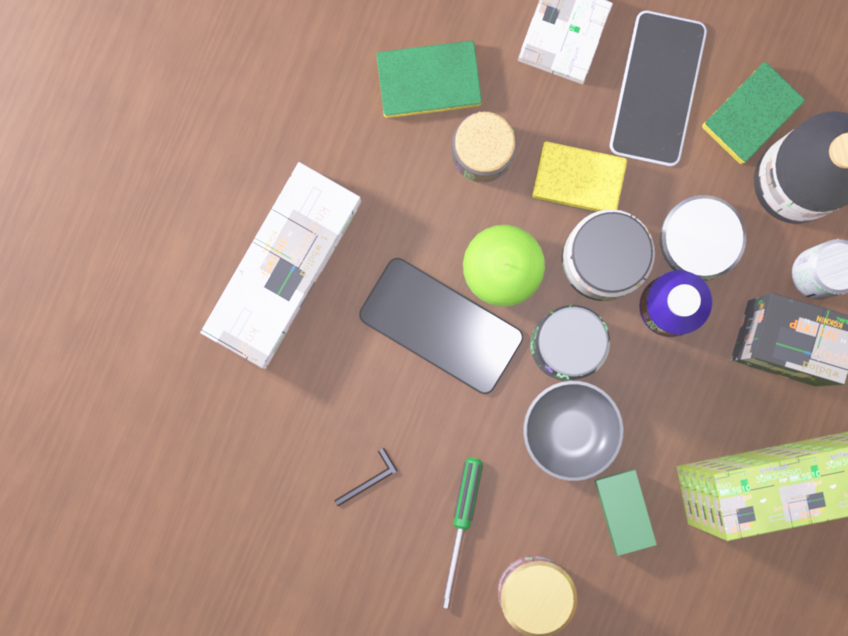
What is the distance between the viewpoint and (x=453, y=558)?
255.6 centimetres

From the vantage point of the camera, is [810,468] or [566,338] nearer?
[810,468]

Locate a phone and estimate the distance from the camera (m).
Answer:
(441,326), 2.568 m

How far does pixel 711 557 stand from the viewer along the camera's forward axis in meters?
2.57

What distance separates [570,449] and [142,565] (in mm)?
450

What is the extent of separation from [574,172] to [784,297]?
268 mm

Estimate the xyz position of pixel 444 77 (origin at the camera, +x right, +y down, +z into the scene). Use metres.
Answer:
(0.021, -0.243, 2.560)

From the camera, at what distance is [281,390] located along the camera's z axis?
257.4 centimetres

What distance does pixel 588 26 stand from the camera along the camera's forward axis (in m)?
2.56

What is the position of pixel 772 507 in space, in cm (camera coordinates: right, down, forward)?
(30.9, 16.8, 224.4)

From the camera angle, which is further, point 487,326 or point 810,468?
point 487,326

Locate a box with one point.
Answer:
(281, 266)

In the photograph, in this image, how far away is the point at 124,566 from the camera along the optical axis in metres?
2.57

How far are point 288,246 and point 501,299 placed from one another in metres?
0.22

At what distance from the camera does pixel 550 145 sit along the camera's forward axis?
8.342 ft

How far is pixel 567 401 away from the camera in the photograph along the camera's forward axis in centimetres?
256.9

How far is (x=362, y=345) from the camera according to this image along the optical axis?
257.6 centimetres

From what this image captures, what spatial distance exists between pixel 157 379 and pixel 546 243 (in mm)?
419
